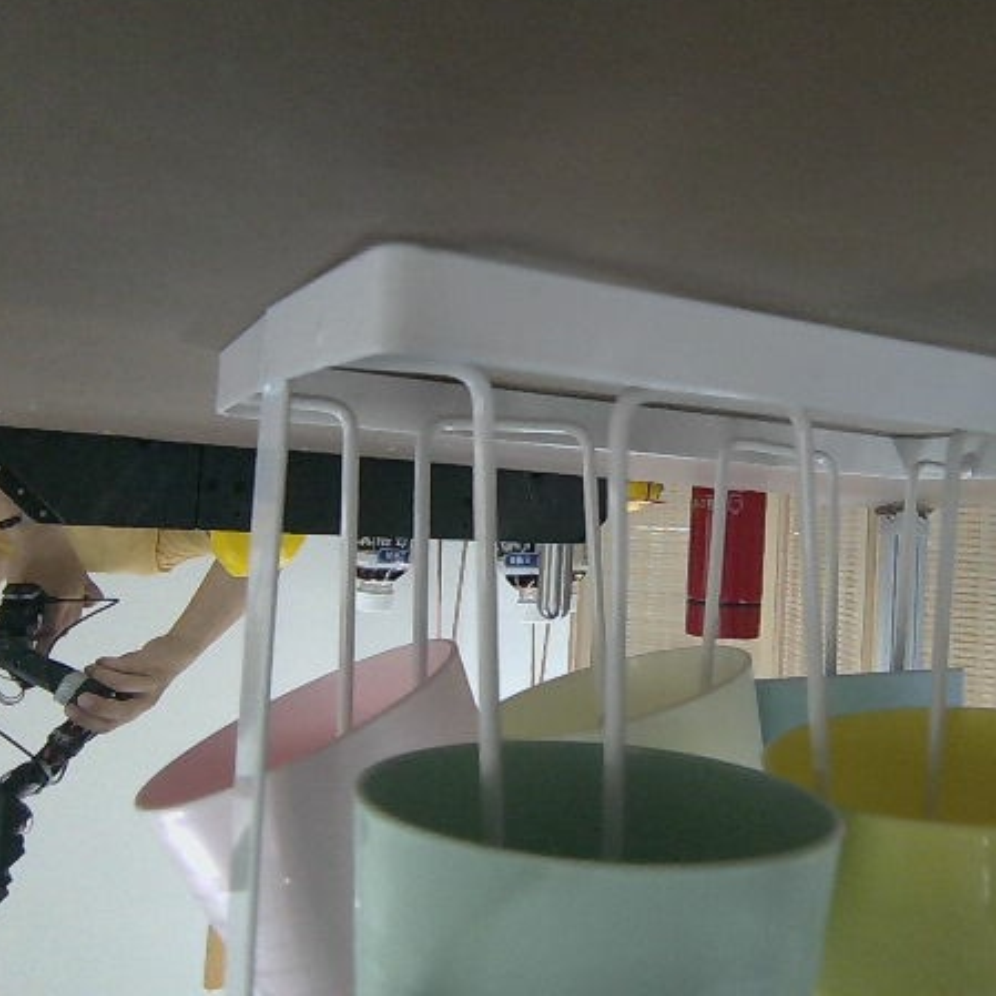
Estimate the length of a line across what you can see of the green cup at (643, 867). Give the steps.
Actual size ≈ 6.7 cm
Edges: (356, 867), (835, 867)
Apparent size = 835 − 356 = 479 px
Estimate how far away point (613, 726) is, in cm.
17.0
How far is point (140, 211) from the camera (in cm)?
12.5
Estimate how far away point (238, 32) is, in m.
0.076
